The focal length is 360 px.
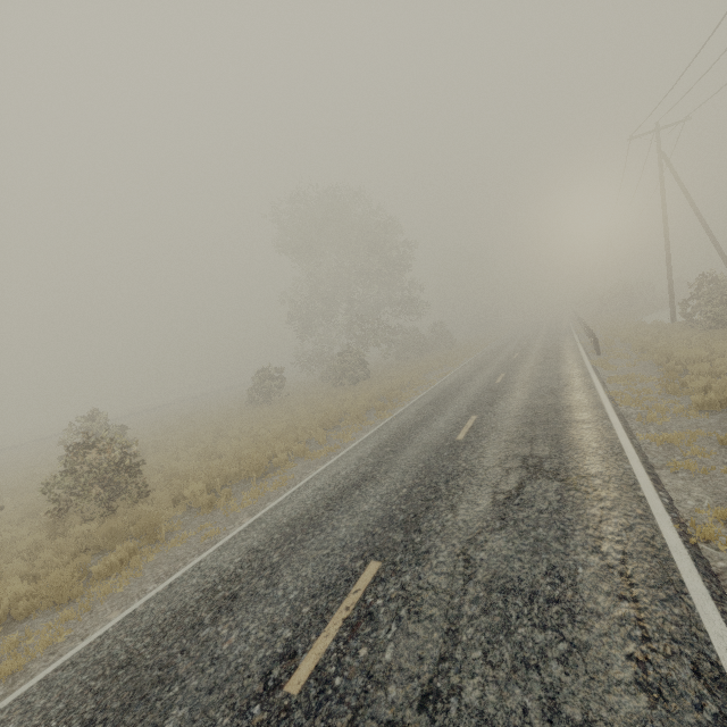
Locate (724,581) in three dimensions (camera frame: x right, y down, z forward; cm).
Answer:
(397, 239, 400)

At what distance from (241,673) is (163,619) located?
6.59ft

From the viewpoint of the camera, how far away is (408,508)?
663cm

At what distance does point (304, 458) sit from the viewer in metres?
11.9

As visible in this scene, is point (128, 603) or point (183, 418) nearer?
point (128, 603)

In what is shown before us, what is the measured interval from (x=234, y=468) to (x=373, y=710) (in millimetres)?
9608

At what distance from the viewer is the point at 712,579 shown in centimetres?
399

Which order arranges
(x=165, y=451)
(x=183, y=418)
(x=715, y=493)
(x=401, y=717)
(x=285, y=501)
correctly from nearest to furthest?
(x=401, y=717)
(x=715, y=493)
(x=285, y=501)
(x=165, y=451)
(x=183, y=418)

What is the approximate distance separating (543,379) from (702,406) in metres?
6.08

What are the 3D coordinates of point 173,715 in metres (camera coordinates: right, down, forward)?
(-1.87, 3.46, 3.58)

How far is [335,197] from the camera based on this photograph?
33.9 metres

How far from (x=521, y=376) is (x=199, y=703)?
51.8 feet

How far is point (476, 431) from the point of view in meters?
10.2

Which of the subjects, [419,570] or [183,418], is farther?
[183,418]

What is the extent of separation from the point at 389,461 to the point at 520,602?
539cm

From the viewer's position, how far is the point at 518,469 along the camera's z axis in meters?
7.28

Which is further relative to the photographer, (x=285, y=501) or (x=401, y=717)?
(x=285, y=501)

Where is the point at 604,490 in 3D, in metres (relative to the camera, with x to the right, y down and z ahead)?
(3.98, 2.09, 6.00)

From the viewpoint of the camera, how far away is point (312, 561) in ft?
18.5

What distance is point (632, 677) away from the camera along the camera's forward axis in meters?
3.07

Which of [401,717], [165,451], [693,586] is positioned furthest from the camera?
[165,451]

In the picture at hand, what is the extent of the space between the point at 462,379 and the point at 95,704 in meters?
17.5
